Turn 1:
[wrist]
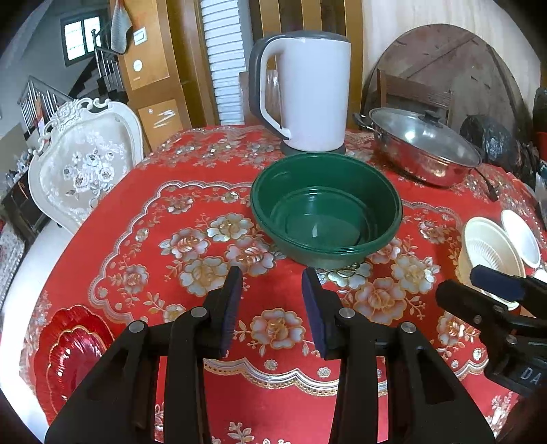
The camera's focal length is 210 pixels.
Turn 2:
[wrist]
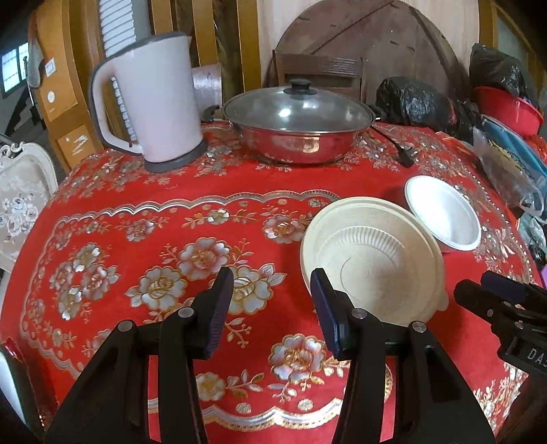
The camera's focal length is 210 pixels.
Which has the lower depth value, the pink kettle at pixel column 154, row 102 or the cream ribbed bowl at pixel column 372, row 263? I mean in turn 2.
The cream ribbed bowl.
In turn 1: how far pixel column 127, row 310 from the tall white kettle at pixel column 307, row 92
41.3 cm.
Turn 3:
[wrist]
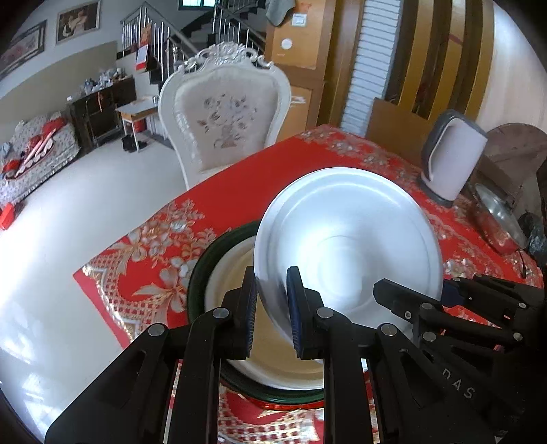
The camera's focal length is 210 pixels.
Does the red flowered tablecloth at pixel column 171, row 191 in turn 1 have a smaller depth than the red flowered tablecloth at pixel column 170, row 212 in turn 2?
No.
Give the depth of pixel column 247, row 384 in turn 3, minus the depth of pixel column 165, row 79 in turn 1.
-62.3 cm.
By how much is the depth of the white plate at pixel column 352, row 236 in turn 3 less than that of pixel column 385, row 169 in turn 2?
17.0 cm.
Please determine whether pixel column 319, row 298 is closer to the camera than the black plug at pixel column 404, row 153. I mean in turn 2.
Yes.
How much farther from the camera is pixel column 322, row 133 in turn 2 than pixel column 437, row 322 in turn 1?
8.5 cm.
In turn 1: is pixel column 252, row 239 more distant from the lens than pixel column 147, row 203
No.
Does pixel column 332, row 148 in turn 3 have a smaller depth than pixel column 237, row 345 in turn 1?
No.
